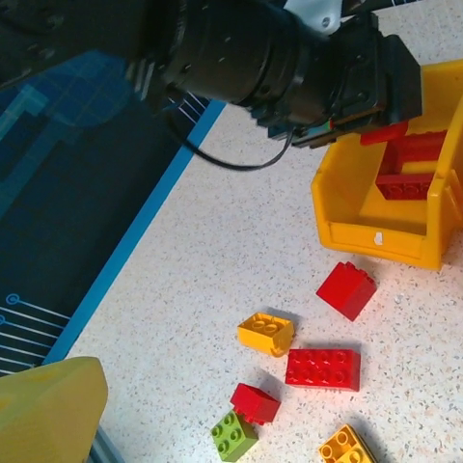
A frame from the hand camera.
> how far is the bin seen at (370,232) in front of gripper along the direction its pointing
Approximately 23.3 cm
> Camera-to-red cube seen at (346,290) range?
Approximately 33.5 cm
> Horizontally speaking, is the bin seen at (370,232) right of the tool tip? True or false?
True
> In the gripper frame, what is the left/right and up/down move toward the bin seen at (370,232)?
7.3 cm to the right and 7.4 cm down
